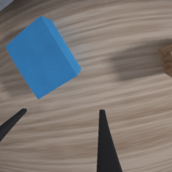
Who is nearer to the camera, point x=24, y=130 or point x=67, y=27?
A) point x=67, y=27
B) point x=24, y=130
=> A
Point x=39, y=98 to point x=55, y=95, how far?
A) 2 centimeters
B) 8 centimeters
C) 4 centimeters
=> C
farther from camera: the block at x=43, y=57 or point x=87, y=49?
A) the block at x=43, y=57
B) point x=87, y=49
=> B
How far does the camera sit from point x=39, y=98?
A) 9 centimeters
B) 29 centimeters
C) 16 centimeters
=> C
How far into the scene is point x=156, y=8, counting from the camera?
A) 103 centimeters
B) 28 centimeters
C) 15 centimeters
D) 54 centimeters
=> C
